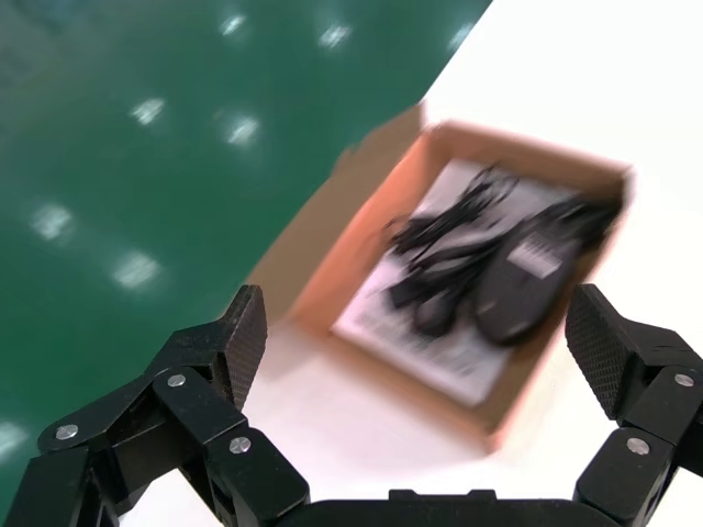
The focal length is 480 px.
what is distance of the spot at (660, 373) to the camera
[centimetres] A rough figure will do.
10 centimetres.

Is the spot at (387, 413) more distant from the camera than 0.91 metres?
no

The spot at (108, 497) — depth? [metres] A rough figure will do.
Its depth is about 0.10 metres.

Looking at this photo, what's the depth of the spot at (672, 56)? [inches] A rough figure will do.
18 inches.

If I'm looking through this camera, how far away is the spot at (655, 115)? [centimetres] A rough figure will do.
I'd estimate 44 centimetres.

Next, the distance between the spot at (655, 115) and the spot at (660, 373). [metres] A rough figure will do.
~0.44 metres

